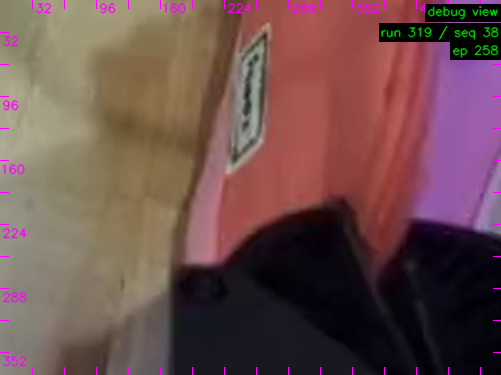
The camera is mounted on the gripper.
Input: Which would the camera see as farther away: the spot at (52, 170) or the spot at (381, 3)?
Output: spot at (52, 170)
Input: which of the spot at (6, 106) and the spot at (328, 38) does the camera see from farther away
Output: spot at (6, 106)
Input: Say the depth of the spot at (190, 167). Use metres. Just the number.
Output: 0.279
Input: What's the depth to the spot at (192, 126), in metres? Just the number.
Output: 0.284
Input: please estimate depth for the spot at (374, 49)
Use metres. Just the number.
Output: 0.205
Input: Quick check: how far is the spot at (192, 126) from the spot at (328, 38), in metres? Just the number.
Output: 0.082
